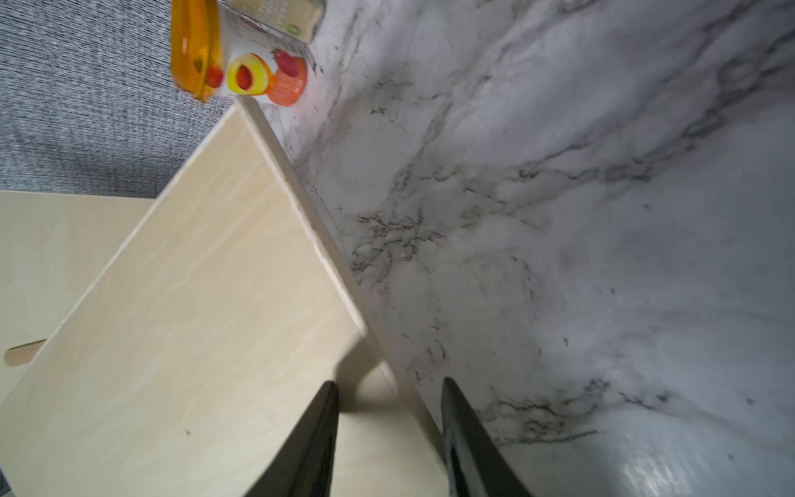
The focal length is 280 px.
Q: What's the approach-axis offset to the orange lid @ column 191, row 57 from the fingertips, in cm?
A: The orange lid @ column 191, row 57 is 22.7 centimetres ahead.
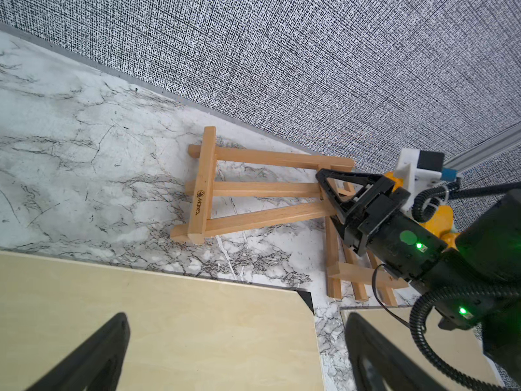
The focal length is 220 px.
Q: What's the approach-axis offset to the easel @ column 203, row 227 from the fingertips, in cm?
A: The easel @ column 203, row 227 is 15.8 centimetres ahead.
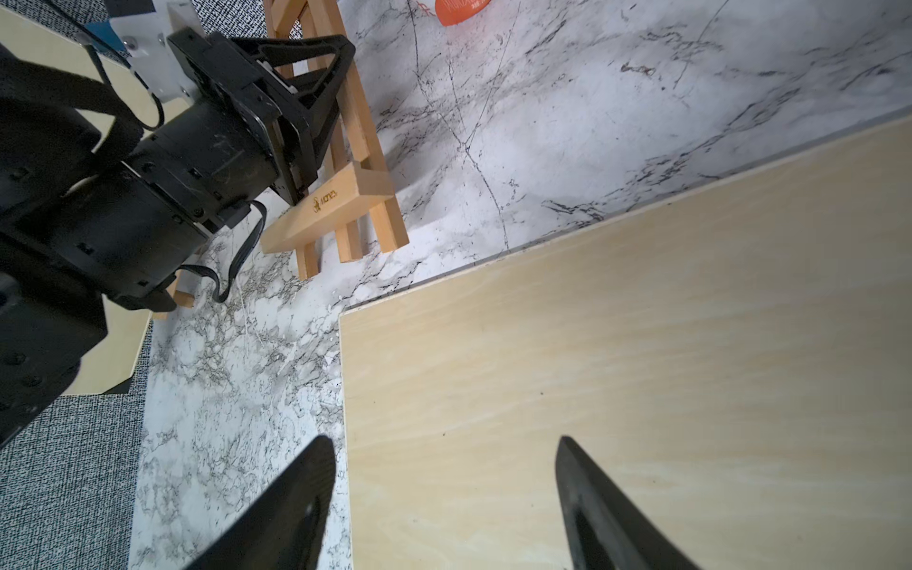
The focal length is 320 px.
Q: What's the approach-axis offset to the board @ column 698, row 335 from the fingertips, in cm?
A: The board @ column 698, row 335 is 6.4 centimetres ahead.
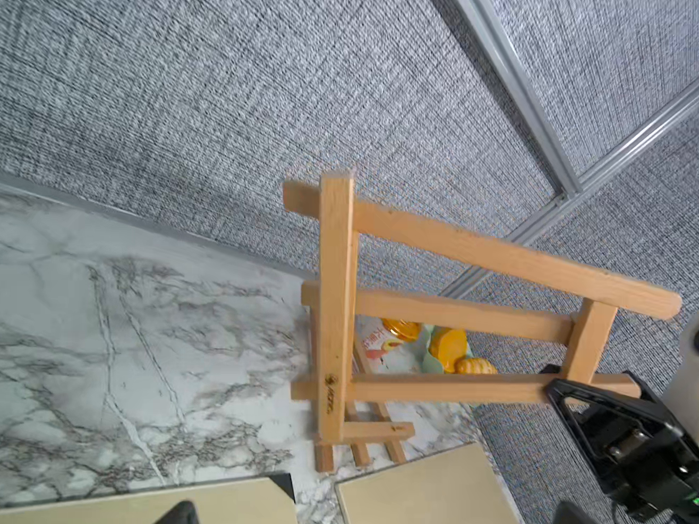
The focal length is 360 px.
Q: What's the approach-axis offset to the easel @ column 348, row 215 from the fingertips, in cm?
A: The easel @ column 348, row 215 is 13.2 centimetres ahead.
